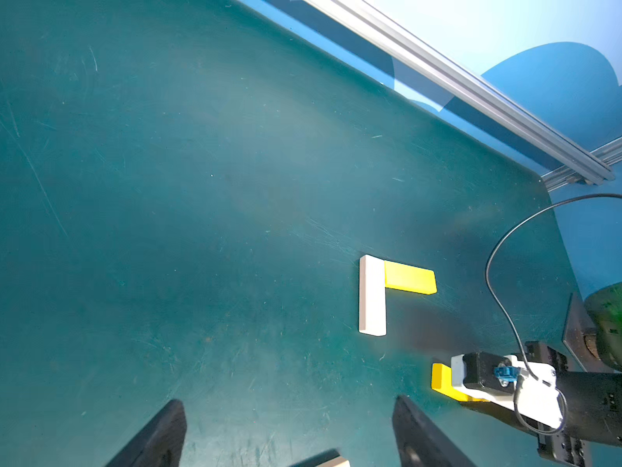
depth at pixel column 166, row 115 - 0.266 m
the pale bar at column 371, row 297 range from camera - 0.299 m
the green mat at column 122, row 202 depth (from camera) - 0.221 m
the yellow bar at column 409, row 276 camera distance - 0.340 m
